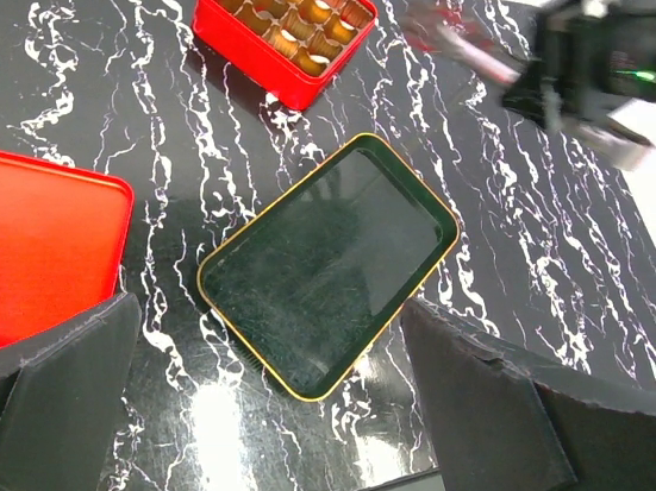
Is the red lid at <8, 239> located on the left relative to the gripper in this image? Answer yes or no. yes
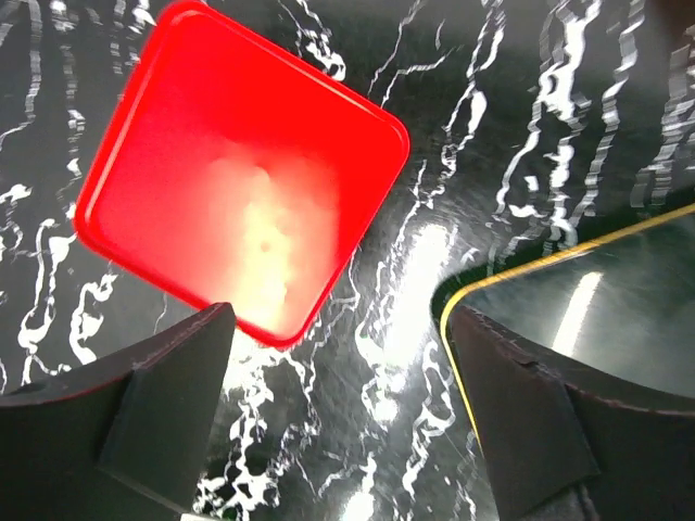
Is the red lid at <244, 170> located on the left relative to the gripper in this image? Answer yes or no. yes
